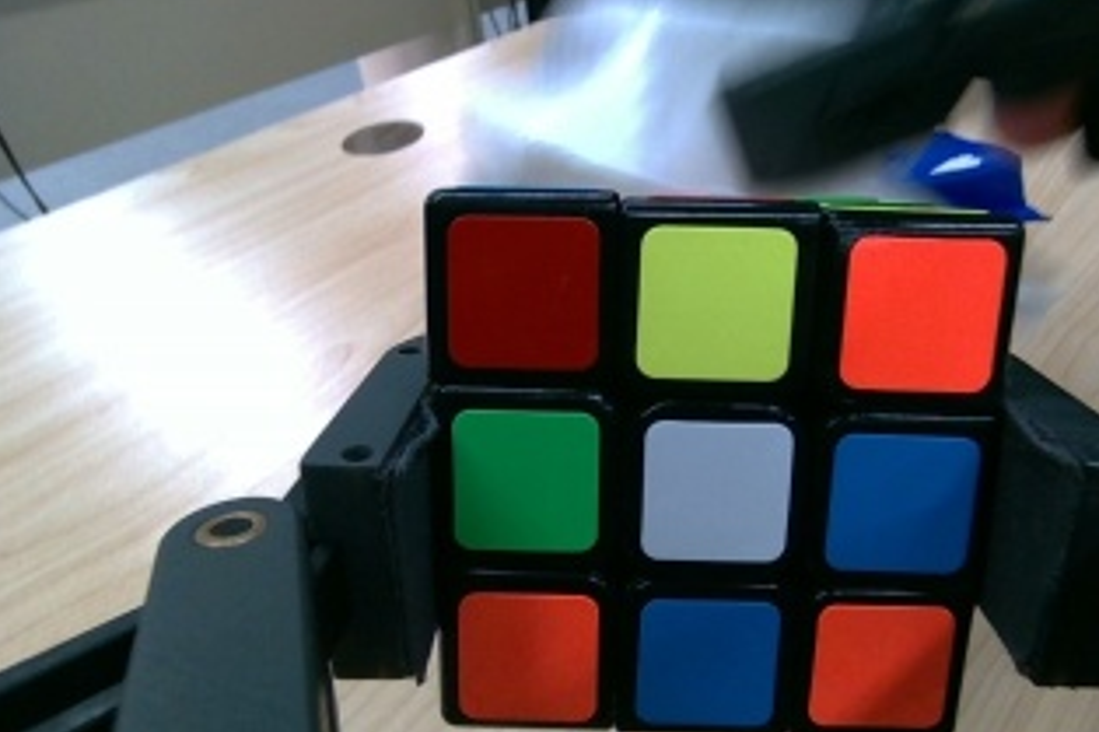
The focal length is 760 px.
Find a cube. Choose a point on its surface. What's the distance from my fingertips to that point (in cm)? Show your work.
Where the fingertips would meet: pixel (679, 384), depth: about 11.2 cm
Cube: pixel (715, 457), depth: about 8.2 cm
Ahead = object depth - fingertip depth = 8.2 - 11.2 = -3.0 cm
Right of the fingertips: about 0.1 cm
Down from the fingertips: about 0.7 cm
Straight-line distance = sqrt(ahead^2 + right^2 + down^2) = sqrt((-3.0)^2 + 0.1^2 + 0.7^2) = 3.1 cm
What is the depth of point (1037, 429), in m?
0.08
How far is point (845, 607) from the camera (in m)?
0.08
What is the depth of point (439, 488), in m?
0.08
